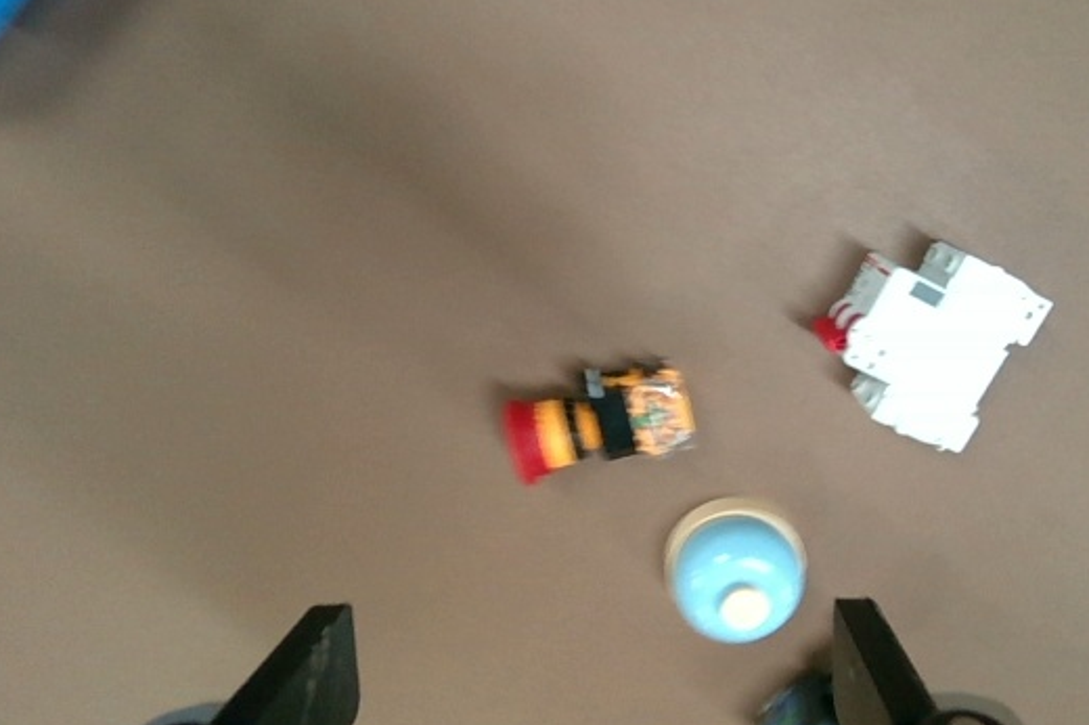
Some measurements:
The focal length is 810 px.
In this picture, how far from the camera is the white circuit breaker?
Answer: The depth is 12.9 inches.
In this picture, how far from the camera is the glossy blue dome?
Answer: The depth is 13.9 inches.
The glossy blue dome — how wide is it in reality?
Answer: Around 2.4 inches across.
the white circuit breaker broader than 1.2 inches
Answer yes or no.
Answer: Yes
